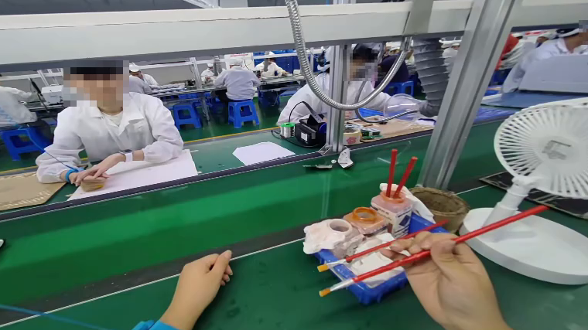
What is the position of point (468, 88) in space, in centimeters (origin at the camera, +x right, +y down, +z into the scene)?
(29.3, -17.9, 46.3)

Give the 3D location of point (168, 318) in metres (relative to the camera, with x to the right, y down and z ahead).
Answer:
(-0.157, 0.252, 0.299)

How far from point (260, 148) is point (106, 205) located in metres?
0.58

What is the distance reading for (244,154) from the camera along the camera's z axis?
2.958ft

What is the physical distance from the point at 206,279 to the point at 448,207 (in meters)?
0.50

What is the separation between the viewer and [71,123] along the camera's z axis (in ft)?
2.47

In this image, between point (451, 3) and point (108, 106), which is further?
point (108, 106)

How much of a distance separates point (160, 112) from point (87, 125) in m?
0.28

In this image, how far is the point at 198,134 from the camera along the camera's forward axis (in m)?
4.51

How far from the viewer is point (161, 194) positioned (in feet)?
2.17

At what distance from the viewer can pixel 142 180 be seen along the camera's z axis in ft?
2.33

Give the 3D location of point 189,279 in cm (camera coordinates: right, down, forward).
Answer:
(-15.3, 21.9, 34.6)

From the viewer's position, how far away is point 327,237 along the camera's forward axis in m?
0.40

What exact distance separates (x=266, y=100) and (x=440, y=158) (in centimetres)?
567.1

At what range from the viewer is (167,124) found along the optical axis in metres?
0.88

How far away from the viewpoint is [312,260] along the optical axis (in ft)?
1.50

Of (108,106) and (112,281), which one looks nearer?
(112,281)

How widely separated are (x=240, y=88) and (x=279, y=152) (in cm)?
321.4

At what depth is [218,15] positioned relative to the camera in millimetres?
235

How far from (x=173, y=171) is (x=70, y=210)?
0.31 metres
